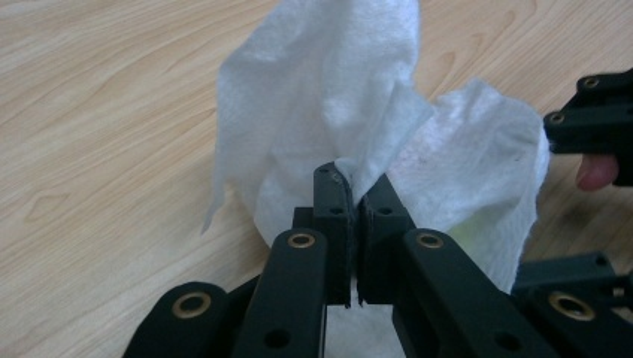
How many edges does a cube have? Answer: A cube has 12 edges.
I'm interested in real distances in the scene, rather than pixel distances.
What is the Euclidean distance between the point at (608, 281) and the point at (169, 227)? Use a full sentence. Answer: Going straight from the point at (608, 281) to the point at (169, 227) covers 172 mm.
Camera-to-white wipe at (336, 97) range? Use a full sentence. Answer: The distance from the camera to the white wipe at (336, 97) is 108 mm.
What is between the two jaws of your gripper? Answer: A thin white tissue or wipe
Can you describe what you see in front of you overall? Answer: My black gripper is pinching a crumpled white tissue or wipe above a light surface with a wood-grain look. At the right edge there is another black device part, with a bit of a person's finger showing beside it.
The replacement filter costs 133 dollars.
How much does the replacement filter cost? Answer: The replacement filter costs 133 dollars.
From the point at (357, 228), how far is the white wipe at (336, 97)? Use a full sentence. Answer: Measured point to point, the point at (357, 228) and the white wipe at (336, 97) are 45 mm apart.
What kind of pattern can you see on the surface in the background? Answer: Light wood grain
